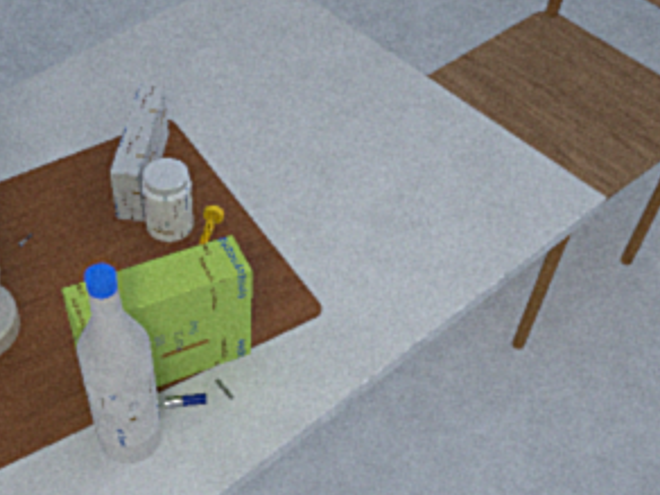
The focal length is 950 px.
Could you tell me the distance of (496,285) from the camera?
132.3 centimetres

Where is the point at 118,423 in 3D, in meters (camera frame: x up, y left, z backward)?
(-0.193, 0.232, -1.015)

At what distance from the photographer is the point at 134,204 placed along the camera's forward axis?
1313 millimetres

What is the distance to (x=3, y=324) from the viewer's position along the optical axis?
115.9 cm

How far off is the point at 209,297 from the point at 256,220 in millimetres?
299

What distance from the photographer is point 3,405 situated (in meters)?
1.121

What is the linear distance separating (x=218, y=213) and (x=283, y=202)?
0.107m

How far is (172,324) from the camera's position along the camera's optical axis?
3.542ft

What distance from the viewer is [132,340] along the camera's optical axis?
94.3cm

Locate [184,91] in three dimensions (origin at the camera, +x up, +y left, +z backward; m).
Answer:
(0.249, 0.234, -1.529)

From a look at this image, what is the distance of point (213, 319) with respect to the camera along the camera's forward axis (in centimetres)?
111.0

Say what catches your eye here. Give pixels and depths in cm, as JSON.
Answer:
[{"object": "box", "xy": [184, 308], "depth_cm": 106.8}, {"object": "jar", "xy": [168, 200], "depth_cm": 125.0}, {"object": "bottle", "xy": [118, 374], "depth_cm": 94.5}]

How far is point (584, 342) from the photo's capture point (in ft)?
6.957
